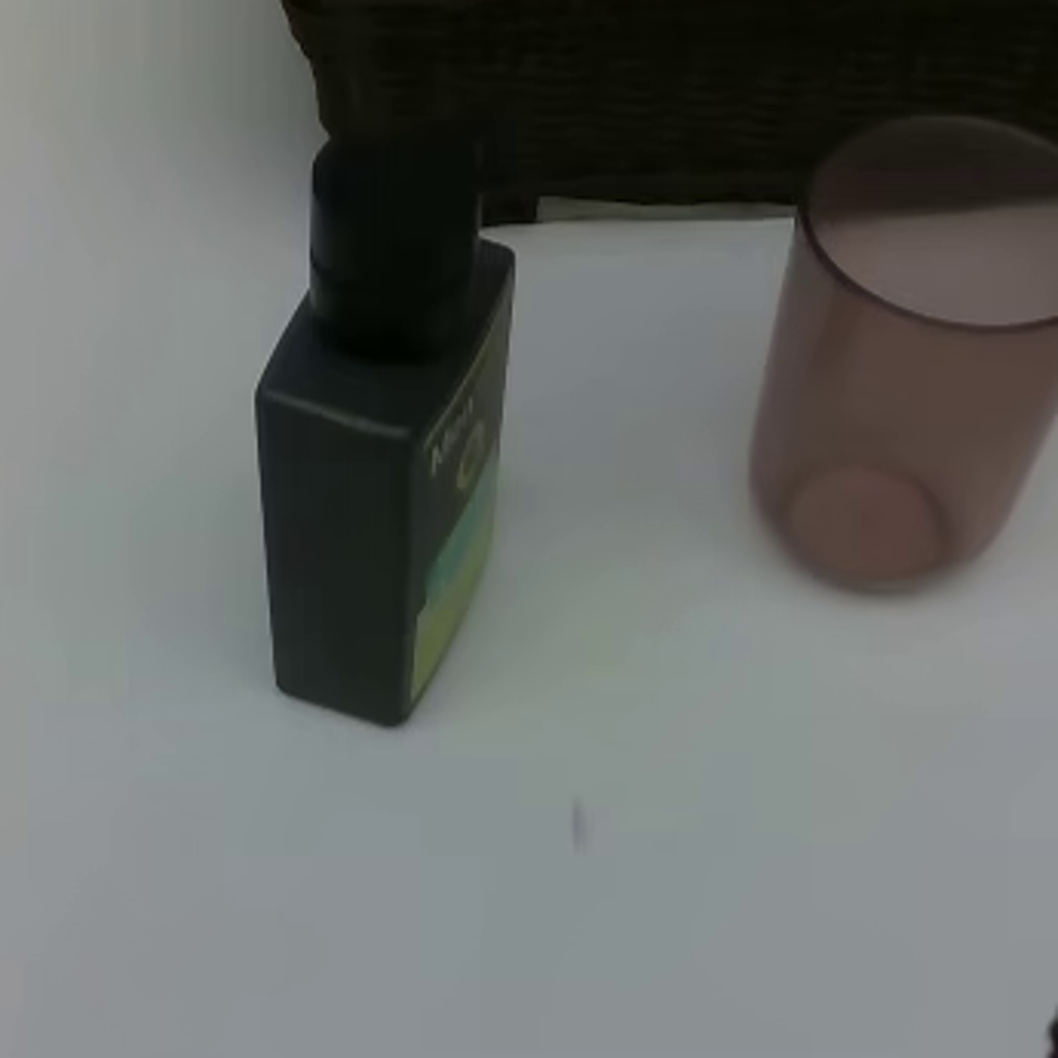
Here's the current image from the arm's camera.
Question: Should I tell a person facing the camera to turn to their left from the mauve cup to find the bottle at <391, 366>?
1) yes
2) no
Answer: 2

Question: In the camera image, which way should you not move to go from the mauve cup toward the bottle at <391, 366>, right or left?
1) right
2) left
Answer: 1

